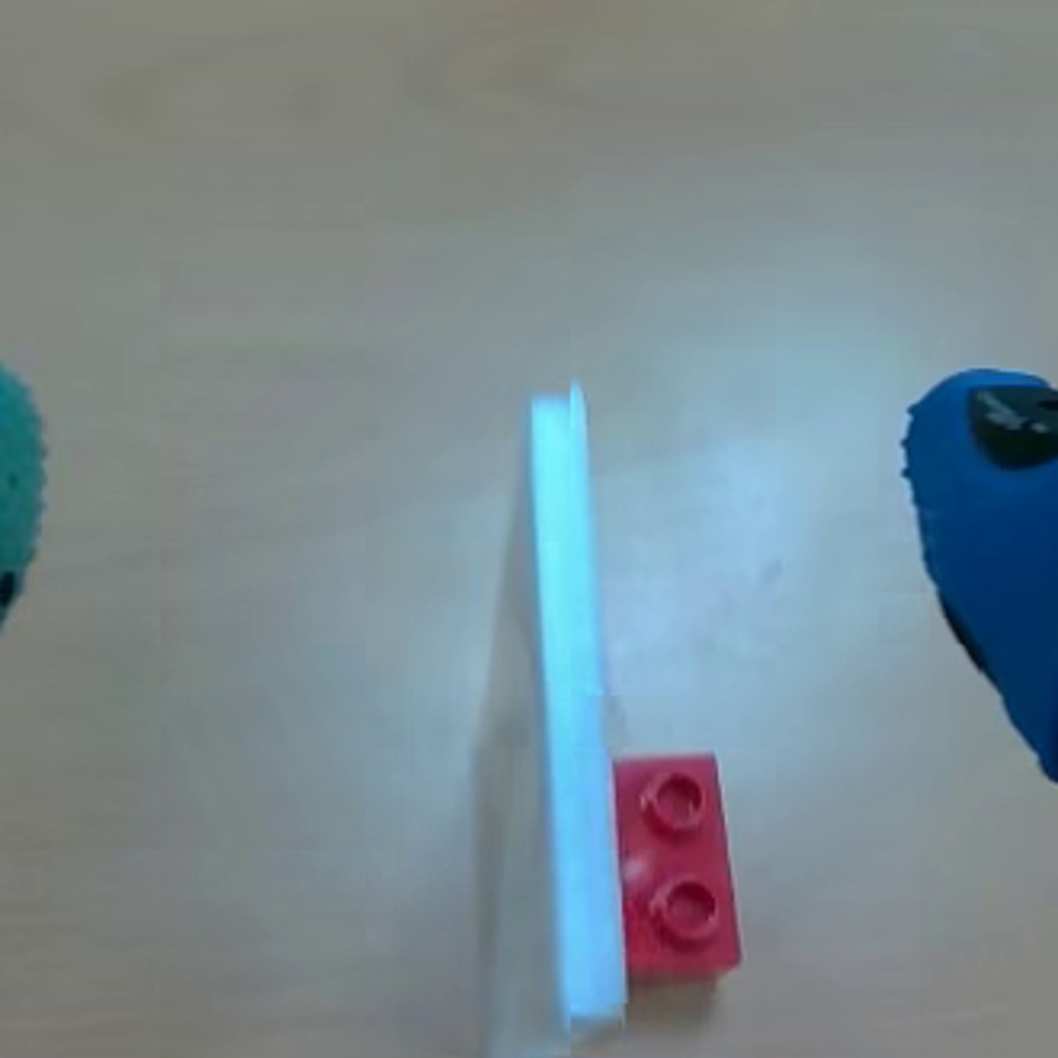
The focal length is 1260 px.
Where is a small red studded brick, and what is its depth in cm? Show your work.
Position in the image: (671, 864)
Edges: (667, 754), (685, 981)
Apparent size = √((685 - 667)² + (981 - 754)²) = 228 px
Real size ≈ 3.5 cm
Distance = focal length · real size / apparent size = 1260 · 3.5 / 228 = 19.3 cm
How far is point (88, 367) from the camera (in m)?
0.27
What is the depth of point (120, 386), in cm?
26.5
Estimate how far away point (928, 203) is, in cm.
31.2
